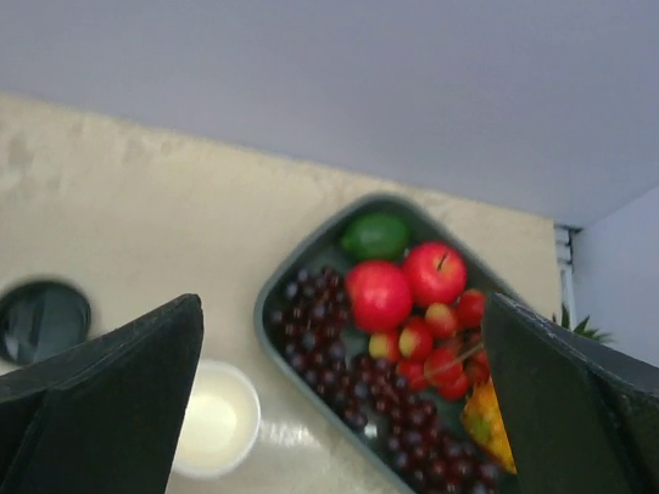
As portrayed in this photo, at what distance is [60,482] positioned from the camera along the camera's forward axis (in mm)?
77

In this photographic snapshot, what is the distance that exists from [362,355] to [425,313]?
8.6cm

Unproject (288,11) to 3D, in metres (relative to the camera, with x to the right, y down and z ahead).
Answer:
(-0.038, -0.219, 0.444)

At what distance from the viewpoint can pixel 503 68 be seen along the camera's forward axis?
1.545 ft

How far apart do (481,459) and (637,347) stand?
267mm

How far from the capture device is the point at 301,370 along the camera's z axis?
48.3cm

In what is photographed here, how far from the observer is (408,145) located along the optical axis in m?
0.59

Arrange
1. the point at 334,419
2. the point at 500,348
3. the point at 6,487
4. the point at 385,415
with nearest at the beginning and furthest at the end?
the point at 6,487 < the point at 500,348 < the point at 334,419 < the point at 385,415

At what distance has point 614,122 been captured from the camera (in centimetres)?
51.4

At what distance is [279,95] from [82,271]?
289 mm

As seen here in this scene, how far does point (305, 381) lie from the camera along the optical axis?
478 mm

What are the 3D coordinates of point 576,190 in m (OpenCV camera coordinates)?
(0.333, -0.076, 0.631)

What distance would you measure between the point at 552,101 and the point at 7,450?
1.803 feet

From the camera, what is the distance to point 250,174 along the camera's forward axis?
2.020ft

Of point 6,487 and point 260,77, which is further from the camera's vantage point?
point 260,77

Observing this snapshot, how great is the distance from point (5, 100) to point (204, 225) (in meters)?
0.28

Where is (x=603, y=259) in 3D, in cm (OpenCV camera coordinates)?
(39.0, 1.8, 66.5)

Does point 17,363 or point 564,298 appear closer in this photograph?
point 17,363

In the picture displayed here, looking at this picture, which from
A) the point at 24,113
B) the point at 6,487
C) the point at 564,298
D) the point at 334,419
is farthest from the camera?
the point at 564,298

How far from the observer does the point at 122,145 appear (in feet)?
1.94

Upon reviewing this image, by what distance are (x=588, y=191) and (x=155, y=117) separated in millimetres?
571

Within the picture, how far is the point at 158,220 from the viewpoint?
0.56 metres

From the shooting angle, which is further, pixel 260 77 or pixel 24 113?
pixel 24 113
